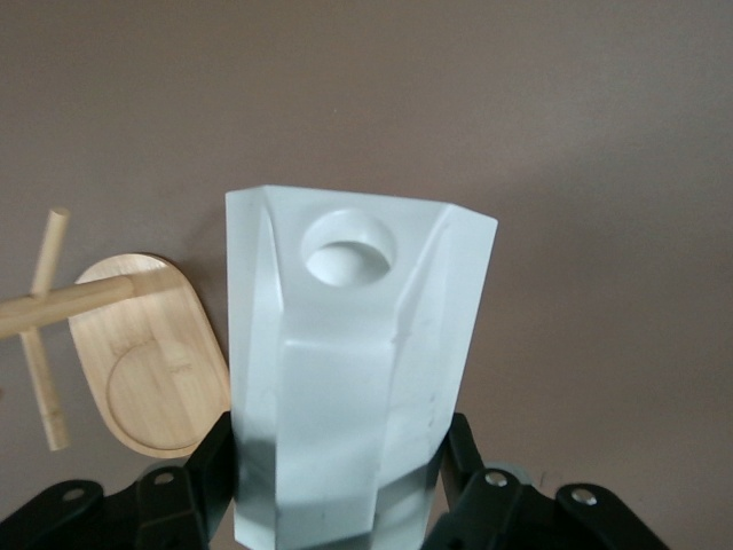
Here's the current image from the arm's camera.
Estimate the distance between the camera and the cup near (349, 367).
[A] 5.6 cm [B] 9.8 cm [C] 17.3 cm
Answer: [B] 9.8 cm
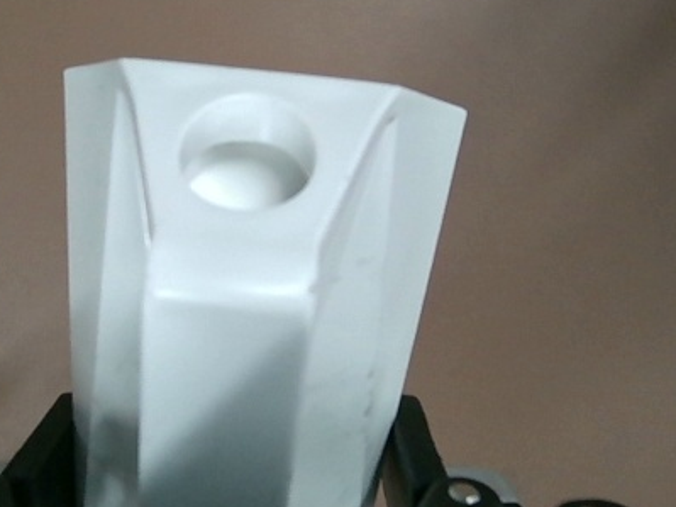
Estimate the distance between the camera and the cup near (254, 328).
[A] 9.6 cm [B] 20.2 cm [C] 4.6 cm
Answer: [A] 9.6 cm
